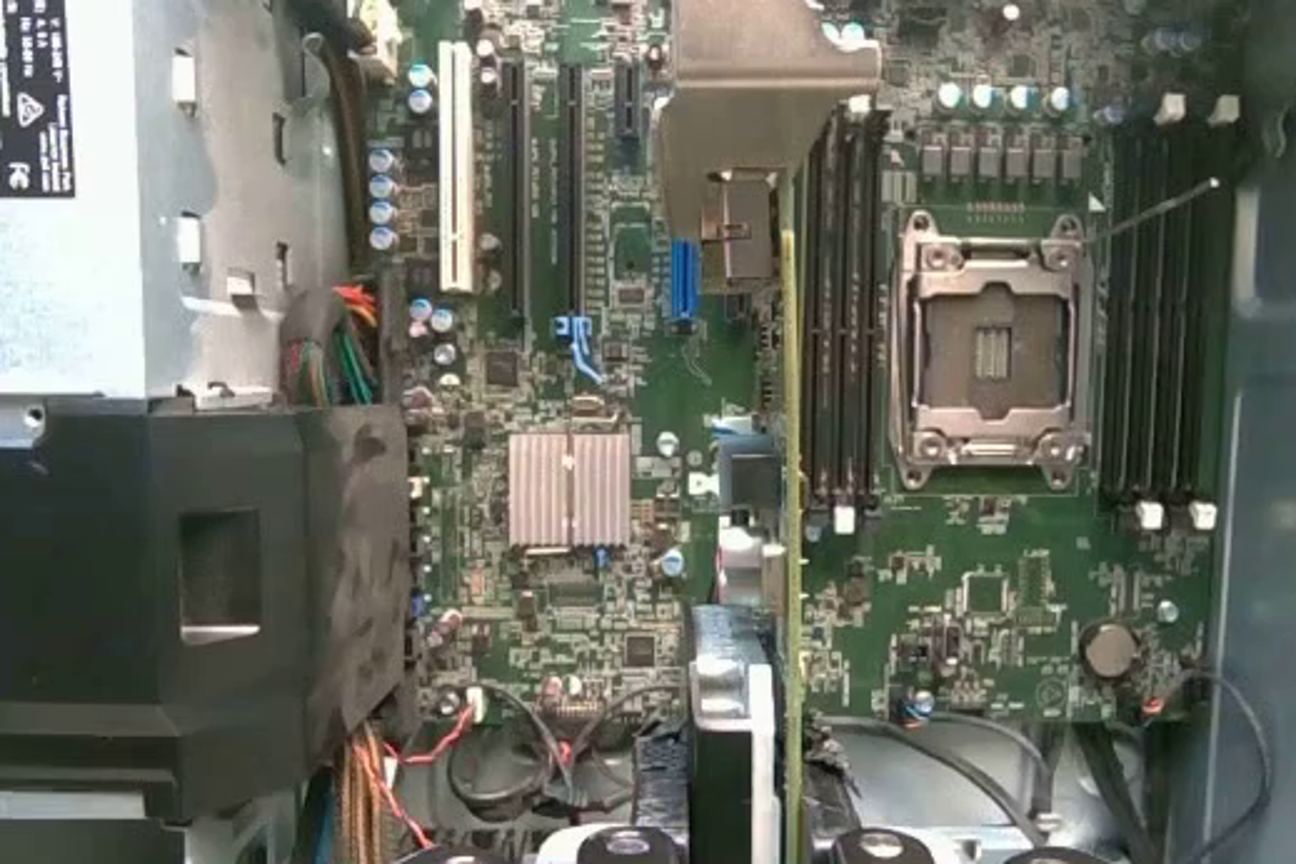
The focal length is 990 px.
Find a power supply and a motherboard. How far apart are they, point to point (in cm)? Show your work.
Power supply: at (43, 133), depth ≈ 21.2 cm
Motherboard: at (995, 580), depth ≈ 37.8 cm
Offset across the image ≈ 28.3 cm
Depth offset = 37.8 - 21.2 = 16.6 cm
Distance = √(offset across the image² + depth offset²) = √(28.3² + 16.6²) = 32.8 cm
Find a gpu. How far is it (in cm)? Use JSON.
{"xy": [735, 780], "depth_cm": 12.3}
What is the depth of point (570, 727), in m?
0.374
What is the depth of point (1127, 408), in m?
0.370
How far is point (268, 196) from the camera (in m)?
0.289
